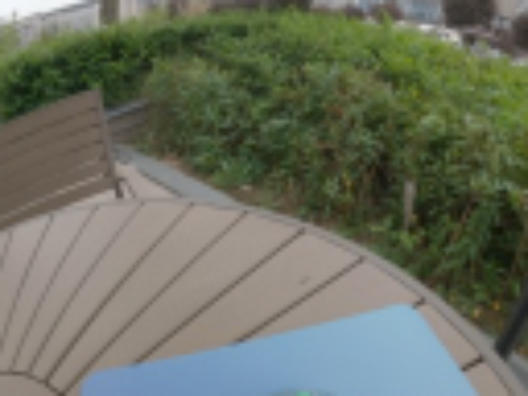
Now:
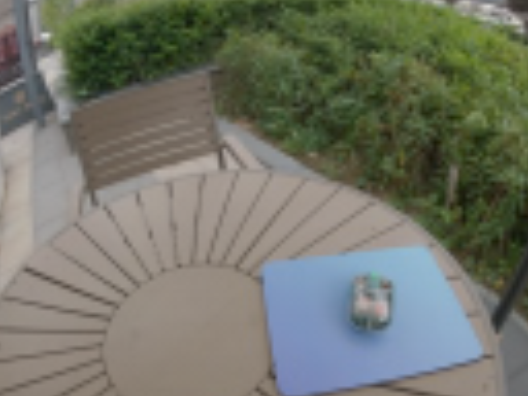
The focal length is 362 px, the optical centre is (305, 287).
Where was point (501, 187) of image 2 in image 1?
[469, 199]
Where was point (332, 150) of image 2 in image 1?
[267, 180]
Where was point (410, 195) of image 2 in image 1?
[360, 223]
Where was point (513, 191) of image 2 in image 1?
[486, 202]
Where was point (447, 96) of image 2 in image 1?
[393, 104]
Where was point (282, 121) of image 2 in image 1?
[211, 153]
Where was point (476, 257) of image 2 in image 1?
[446, 285]
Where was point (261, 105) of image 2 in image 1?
[187, 137]
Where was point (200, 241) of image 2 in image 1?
[13, 325]
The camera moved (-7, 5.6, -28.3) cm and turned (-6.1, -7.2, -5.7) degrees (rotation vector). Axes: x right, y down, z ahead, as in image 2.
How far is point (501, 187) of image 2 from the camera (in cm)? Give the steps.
Match in image 1: (469, 199)
Lens distortion: too large to triangulate
Depth by eye ≈ 135.6 cm
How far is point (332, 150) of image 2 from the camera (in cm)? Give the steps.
Match in image 1: (267, 180)
Lens distortion: too large to triangulate
Depth by eye ≈ 217.2 cm
